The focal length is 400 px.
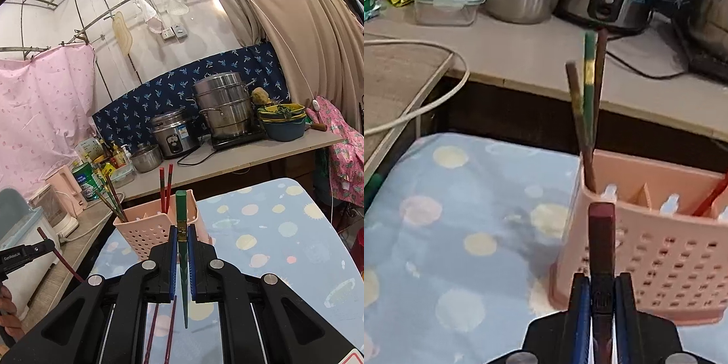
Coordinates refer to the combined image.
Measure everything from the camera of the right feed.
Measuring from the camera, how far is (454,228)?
42.2 cm

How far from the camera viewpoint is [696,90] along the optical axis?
0.74 m

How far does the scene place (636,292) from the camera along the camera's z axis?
342mm

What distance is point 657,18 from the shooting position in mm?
1098

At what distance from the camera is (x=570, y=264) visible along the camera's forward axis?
1.094 ft

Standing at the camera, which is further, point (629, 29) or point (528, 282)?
point (629, 29)

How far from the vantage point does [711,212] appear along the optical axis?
1.145 ft

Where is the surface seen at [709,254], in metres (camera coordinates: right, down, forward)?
(0.132, 0.060, 0.305)

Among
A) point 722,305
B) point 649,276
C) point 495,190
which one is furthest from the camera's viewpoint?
point 495,190

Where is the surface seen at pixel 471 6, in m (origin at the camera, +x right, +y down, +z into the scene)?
(-0.151, -0.334, 0.720)

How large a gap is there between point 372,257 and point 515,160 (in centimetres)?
23.0

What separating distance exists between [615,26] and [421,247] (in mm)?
678

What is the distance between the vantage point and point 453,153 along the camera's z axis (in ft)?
1.70

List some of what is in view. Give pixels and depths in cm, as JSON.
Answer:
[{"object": "pink holder", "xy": [661, 246], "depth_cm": 30.0}]

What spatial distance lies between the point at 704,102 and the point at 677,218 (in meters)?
0.51

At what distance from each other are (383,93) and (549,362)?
47.3 centimetres

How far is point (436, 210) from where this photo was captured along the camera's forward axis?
43.6 centimetres

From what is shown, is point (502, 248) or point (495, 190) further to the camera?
point (495, 190)
